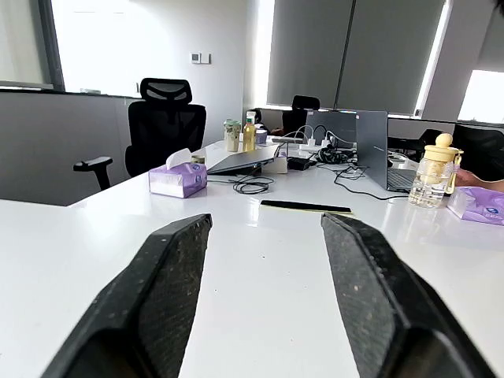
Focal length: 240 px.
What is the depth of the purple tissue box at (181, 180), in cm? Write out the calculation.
Physical size ~ 14.2 cm
Endpoints: (149, 183), (206, 178)
Apparent size = sqrt((206 - 149)**2 + (183 - 178)**2) = 57 px
Distance = focal length * physical size / apparent size = 240 * 14.2 / 57 = 59.8 cm
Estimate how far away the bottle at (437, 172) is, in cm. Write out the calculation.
Physical size ~ 18.4 cm
Endpoints: (426, 207), (450, 134)
Apparent size = sqrt((450 - 426)**2 + (207 - 134)**2) = 77 px
Distance = focal length * physical size / apparent size = 240 * 18.4 / 77 = 57.4 cm
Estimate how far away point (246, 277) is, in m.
0.327
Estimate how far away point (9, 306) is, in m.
0.256
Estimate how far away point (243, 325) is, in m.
0.255
